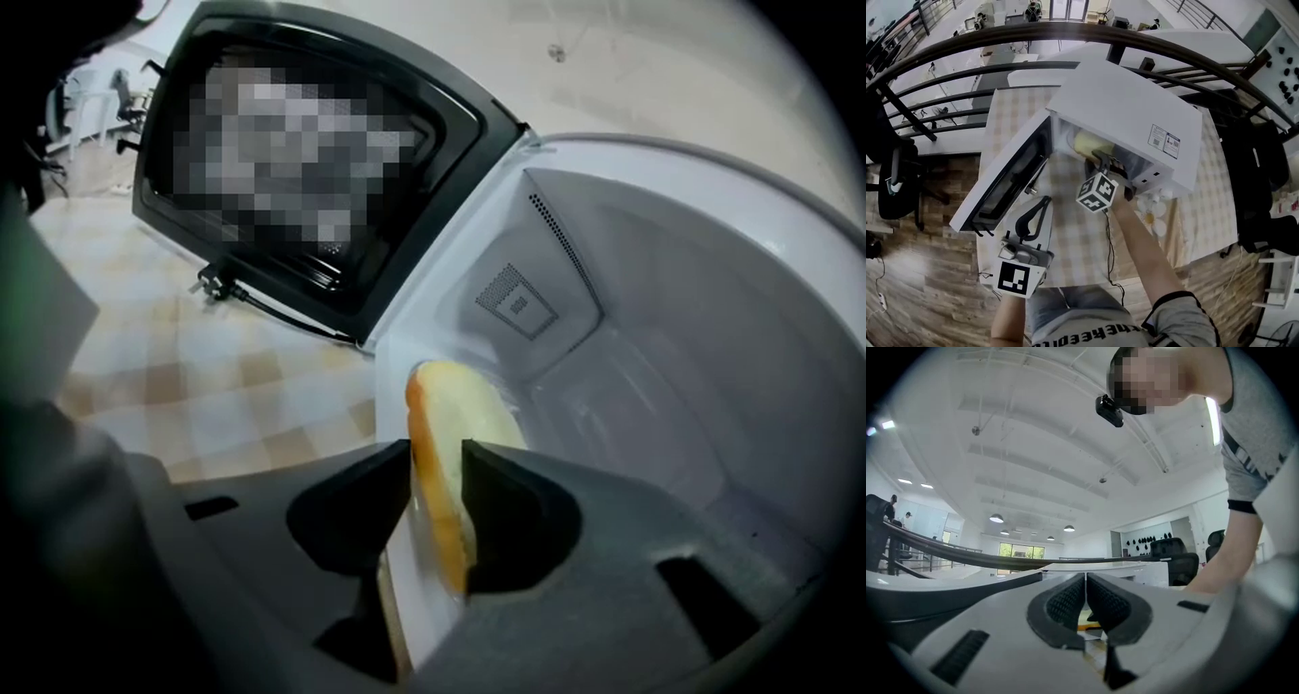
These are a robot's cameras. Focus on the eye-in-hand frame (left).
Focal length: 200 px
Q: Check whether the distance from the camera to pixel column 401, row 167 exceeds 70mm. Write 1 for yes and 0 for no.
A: 1
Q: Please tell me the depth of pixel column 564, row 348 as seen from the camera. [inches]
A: 11.9in
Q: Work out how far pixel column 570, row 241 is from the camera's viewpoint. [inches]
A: 6.3in
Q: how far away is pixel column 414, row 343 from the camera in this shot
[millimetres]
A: 214mm
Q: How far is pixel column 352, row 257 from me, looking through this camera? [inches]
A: 6.6in
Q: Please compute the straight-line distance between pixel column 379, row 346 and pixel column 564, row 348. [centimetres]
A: 28.4cm
